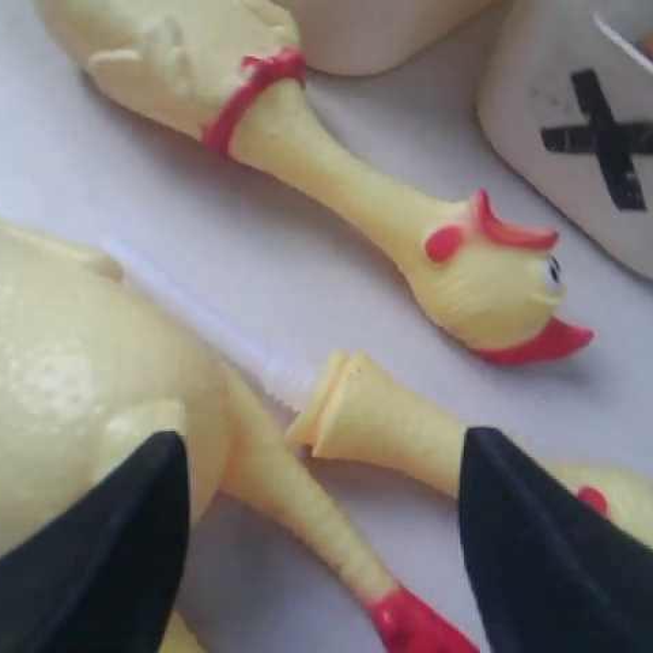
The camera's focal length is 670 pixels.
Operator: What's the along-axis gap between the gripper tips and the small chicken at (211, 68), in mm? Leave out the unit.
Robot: 165
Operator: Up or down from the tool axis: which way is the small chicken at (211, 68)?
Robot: up
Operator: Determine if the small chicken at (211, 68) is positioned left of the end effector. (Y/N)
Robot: Y
